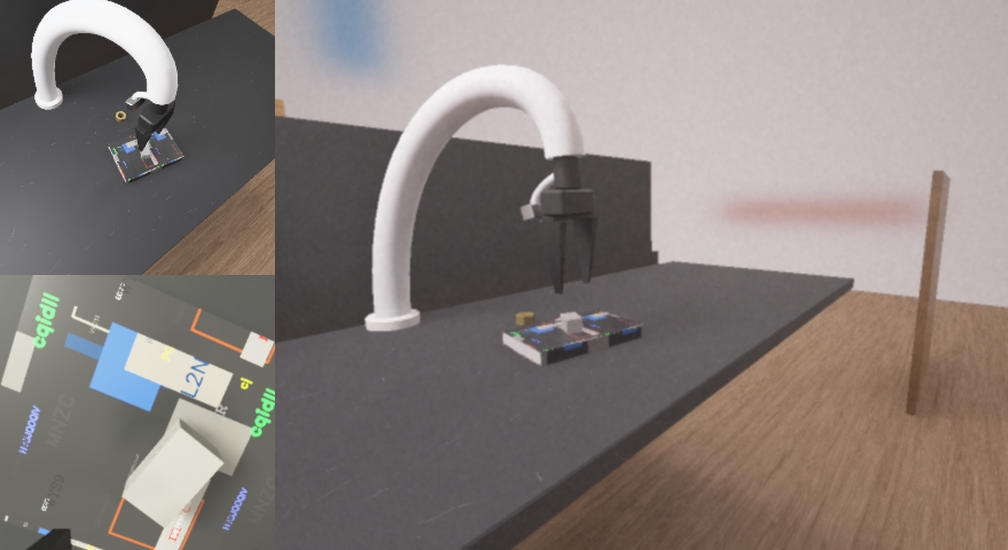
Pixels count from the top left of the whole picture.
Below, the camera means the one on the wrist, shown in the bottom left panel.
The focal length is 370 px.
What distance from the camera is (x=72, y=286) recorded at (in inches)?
6.97

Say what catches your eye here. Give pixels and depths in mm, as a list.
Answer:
- block (172, 473): 163 mm
- book (206, 373): 178 mm

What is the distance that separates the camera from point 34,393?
0.613 feet

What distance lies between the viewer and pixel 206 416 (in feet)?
0.59

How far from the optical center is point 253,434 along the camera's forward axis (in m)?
0.18

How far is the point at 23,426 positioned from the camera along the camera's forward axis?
0.19 meters

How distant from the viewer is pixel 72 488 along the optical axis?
7.61 inches

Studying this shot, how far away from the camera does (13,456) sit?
19.3cm

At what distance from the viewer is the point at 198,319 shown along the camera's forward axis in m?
0.17
